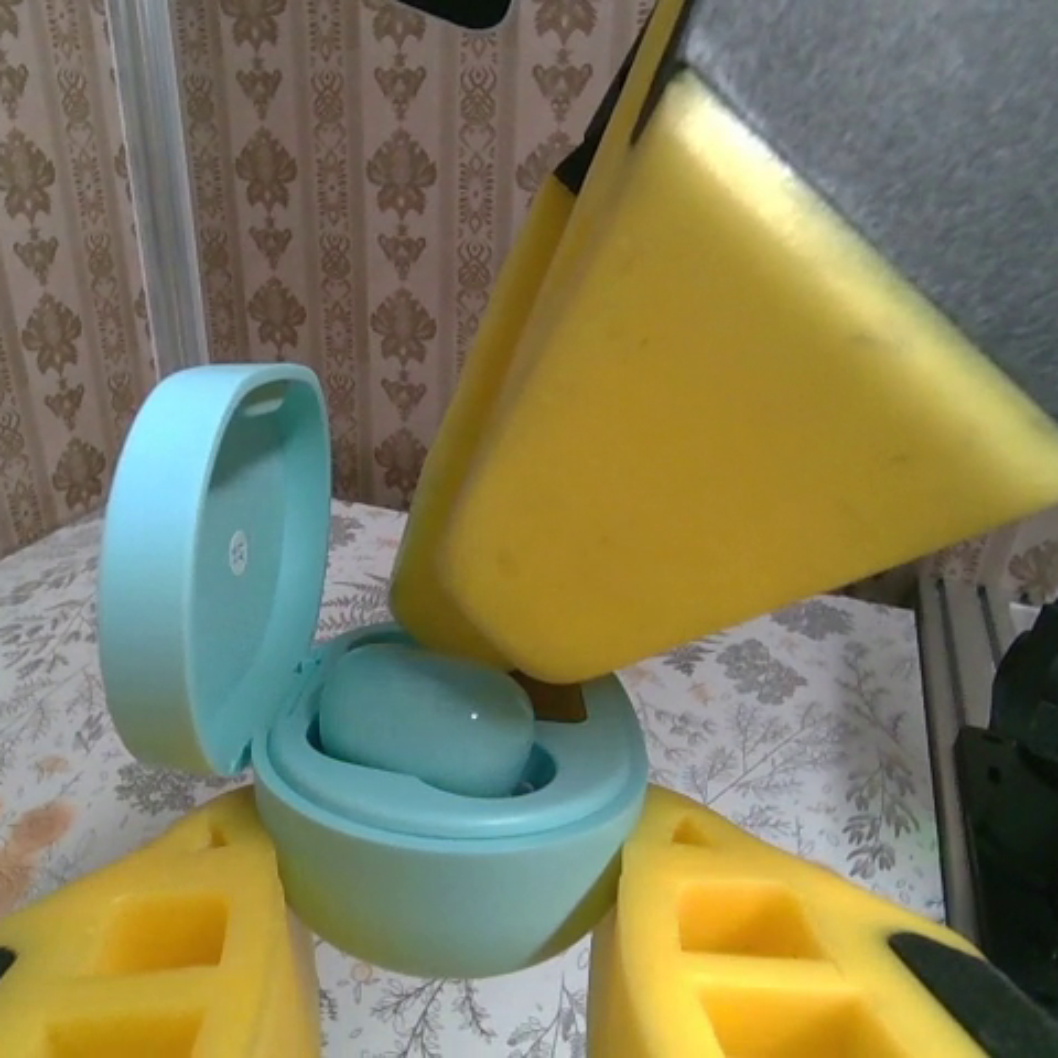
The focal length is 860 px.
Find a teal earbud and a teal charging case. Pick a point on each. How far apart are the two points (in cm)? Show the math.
Teal earbud: at (448, 721), depth ≈ 8.4 cm
Teal charging case: at (433, 882), depth ≈ 7.6 cm
Gap across the image ≈ 1.3 cm
Depth gap = 8.4 − 7.6 = 0.8 cm
Distance = √(gap across the image² + depth gap²) = √(1.3² + 0.8²) = 1.5 cm
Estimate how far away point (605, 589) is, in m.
0.064
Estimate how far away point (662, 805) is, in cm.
8.9
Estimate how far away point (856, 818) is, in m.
0.461
